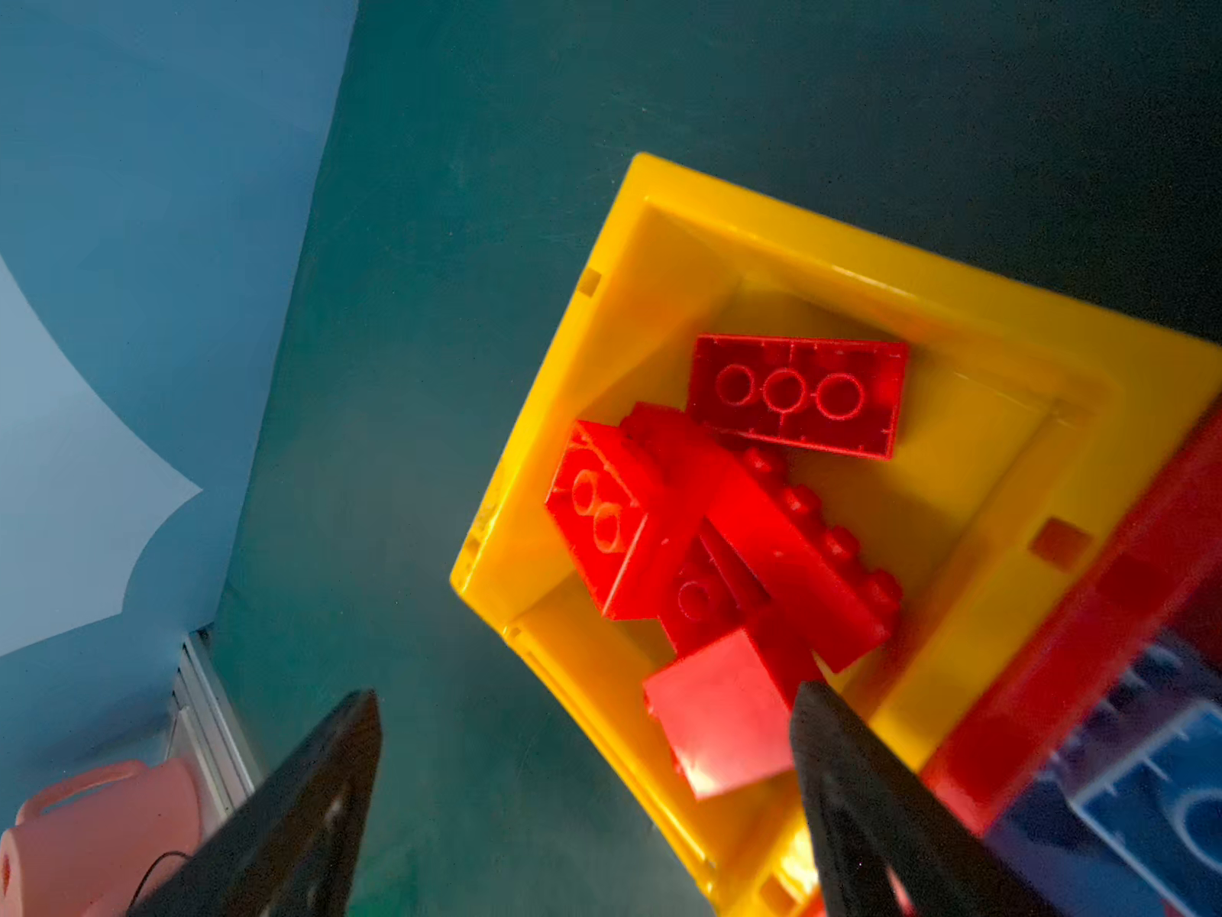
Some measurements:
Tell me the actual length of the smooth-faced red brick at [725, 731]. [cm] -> Roughly 4.2cm
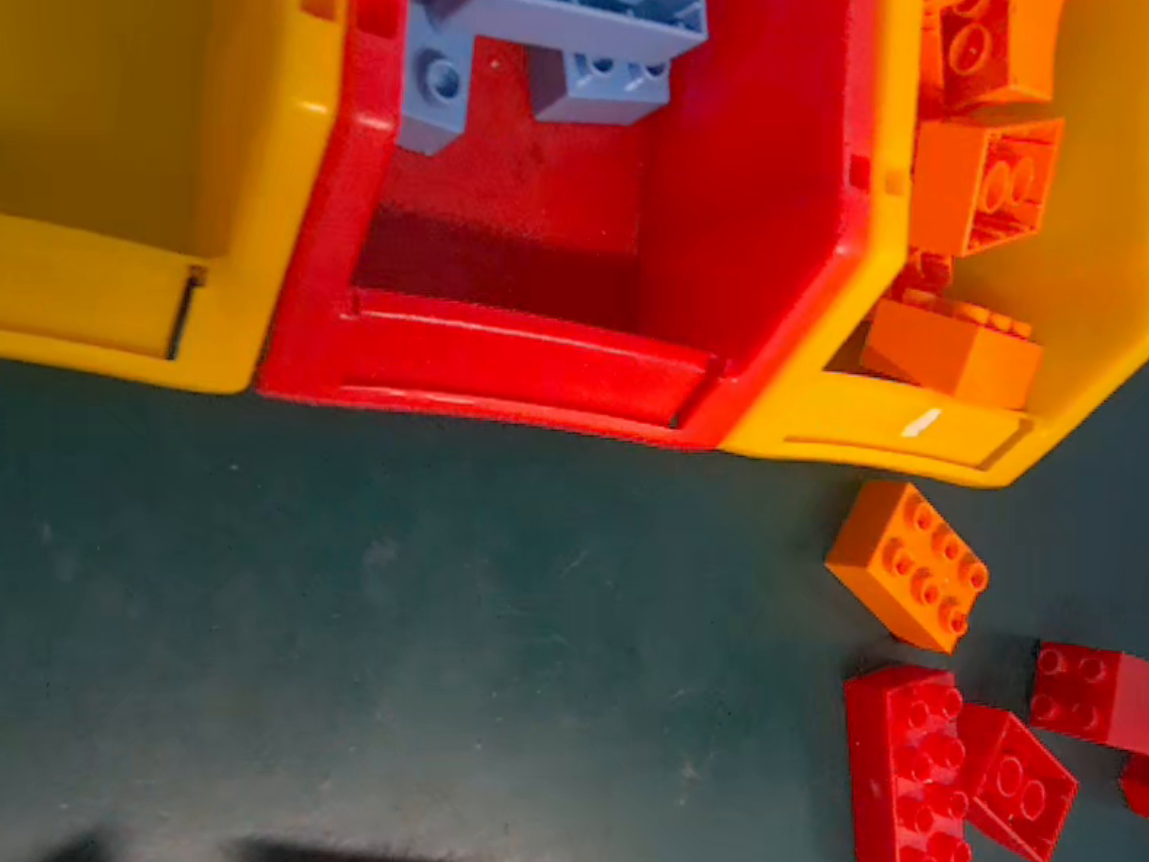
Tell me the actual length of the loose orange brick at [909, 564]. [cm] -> Roughly 5.3cm
